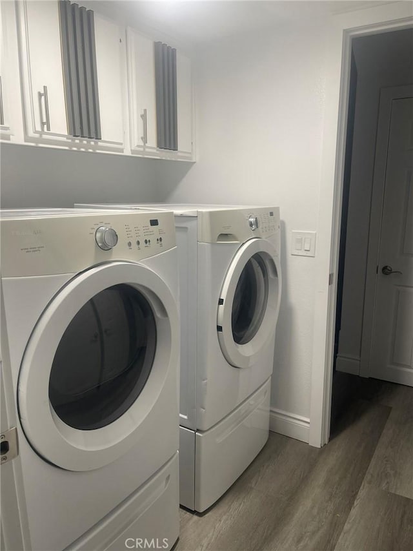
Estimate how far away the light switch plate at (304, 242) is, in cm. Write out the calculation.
Edges: (303, 230), (303, 256)
Actual size ≈ 13.3 cm
Size in the image = 256 − 230 = 26 px
Focal length ≈ 400 px
Depth = focal length × actual size / size in the image = 400 × 13.3 / 26 = 204.6 cm
